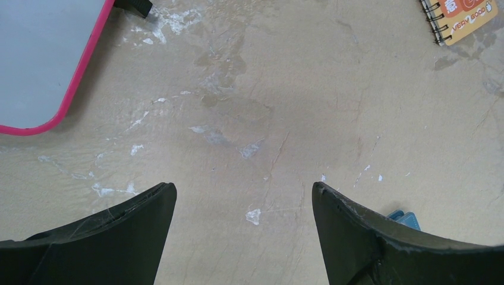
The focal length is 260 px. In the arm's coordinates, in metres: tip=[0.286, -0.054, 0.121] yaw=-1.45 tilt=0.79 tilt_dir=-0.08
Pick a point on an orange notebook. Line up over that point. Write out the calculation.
Orange notebook: pixel (456, 16)
Where the gripper would land: (225, 163)
Error right in the picture ~ 0.248 m
Error up in the picture ~ 0.158 m
Picture right, in the arm's axes = (cos(yaw), sin(yaw)) = (cos(-1.45), sin(-1.45)) = (0.121, -0.993)
Picture up, in the arm's axes = (-sin(yaw), cos(yaw)) = (0.993, 0.121)
Move = error right * picture right + error up * picture up = 0.248 * (0.121, -0.993) + 0.158 * (0.993, 0.121) = (0.187, -0.227) m
Target = tip + move = (0.286, -0.054) + (0.187, -0.227) = (0.473, -0.281) m
Length of the move = sqrt(0.187**2 + (-0.227)**2) = 0.294 m
Already lined up (within 0.02 m)? 0.294 >= 0.02, so no
